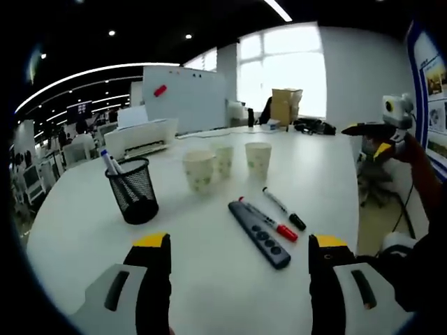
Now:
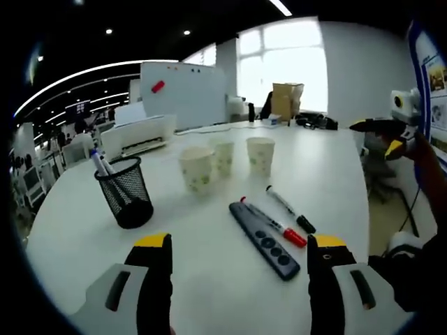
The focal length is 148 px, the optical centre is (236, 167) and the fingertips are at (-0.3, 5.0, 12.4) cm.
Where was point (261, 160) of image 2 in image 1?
[258, 164]
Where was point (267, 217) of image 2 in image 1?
[262, 214]
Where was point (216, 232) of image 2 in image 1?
[217, 227]
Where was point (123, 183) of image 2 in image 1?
[132, 182]
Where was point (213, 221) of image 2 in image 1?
[213, 218]
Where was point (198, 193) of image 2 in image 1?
[200, 192]
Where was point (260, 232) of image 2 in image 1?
[256, 227]
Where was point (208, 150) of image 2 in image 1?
[210, 153]
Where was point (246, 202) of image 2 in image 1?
[244, 201]
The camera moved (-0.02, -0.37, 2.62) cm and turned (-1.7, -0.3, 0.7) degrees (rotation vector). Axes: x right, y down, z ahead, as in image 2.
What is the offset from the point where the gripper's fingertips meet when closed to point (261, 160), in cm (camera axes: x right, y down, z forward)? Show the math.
In image 1: (258, 164)
Lens distortion: small
With the camera's turn undone = (258, 164) rotated by (1.7, 0.3, -0.7) degrees = (259, 159)
Disparity in x = 259 - 261 = -2 px, too small to triangulate
Depth by eye ≈ 33.3 cm
Right of the camera ≈ 5.8 cm
Down from the camera ≈ -1.6 cm
From the fingertips = (right, down, depth) - fingertips = (5.8, -1.6, 33.3) - (-0.3, 5.0, 12.4) = (6.1, -6.6, 20.9) cm
Would closing now pinch that exact spot? no
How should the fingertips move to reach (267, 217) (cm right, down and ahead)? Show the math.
In image 1: (262, 214)
Lens distortion: small
With the camera's turn undone = (262, 214) rotated by (1.7, 0.3, -0.7) degrees = (263, 209)
Disparity in y = 209 - 217 = -8 px, too small to triangulate
Depth by eye ≈ 20.3 cm
Right of the camera ≈ 4.5 cm
Down from the camera ≈ 7.2 cm
From the fingertips = (right, down, depth) - fingertips = (4.5, 7.2, 20.3) - (-0.3, 5.0, 12.4) = (4.8, 2.2, 7.9) cm
Would closing now pinch that exact spot? no
